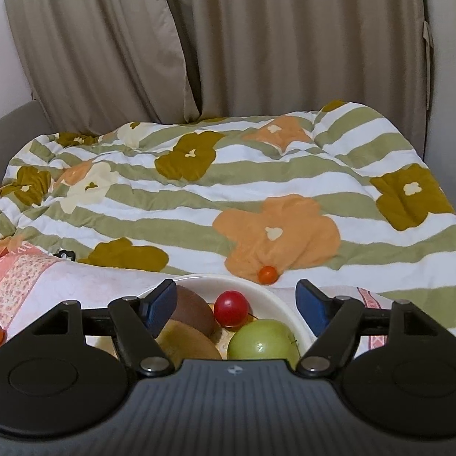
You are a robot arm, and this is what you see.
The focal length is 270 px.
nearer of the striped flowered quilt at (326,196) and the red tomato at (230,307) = the red tomato
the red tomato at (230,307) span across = 3.2 cm
